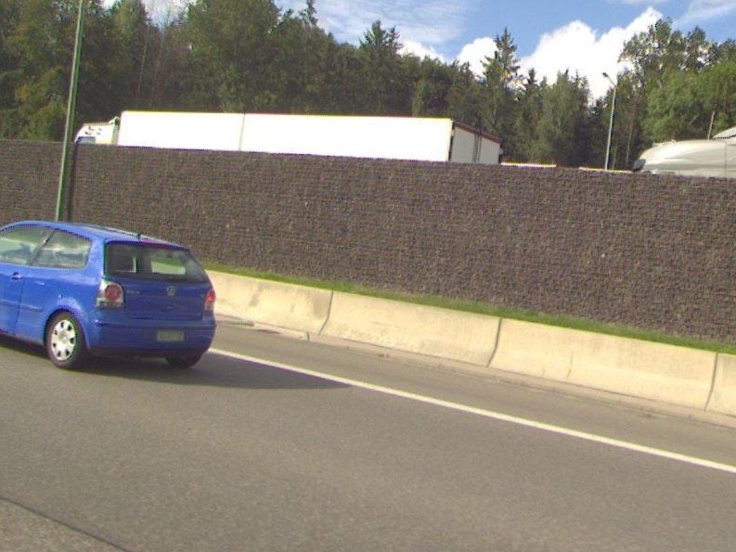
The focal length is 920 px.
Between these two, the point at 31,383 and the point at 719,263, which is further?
the point at 719,263

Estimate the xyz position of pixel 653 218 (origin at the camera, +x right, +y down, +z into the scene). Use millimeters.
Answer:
(5337, -1037, 16539)

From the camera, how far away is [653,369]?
1258 centimetres

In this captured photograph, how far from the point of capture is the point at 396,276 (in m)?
20.4

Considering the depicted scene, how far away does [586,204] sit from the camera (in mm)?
17503

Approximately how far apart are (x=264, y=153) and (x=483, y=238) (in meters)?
11.0

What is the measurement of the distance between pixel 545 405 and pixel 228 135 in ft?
65.3

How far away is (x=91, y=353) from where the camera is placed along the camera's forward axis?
9.41 meters

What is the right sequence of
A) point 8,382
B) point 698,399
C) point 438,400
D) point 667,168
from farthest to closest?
point 667,168 > point 698,399 > point 438,400 > point 8,382

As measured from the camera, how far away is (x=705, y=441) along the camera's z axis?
9.80 meters

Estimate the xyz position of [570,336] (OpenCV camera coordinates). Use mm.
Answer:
(3045, 879, 13490)

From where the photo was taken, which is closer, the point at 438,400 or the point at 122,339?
the point at 122,339

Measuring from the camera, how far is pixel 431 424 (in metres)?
8.87

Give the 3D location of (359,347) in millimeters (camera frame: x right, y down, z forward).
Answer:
(-95, 1116, 15059)

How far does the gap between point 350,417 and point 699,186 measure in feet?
32.6

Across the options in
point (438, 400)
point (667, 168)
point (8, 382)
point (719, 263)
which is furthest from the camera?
point (667, 168)

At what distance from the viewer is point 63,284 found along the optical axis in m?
9.81

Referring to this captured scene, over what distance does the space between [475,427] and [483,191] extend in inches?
414

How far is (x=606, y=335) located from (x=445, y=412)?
721cm

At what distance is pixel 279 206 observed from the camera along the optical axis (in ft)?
74.7

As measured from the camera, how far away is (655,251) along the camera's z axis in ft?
54.3

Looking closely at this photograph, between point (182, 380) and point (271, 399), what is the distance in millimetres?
1104

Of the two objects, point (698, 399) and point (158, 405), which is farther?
point (698, 399)
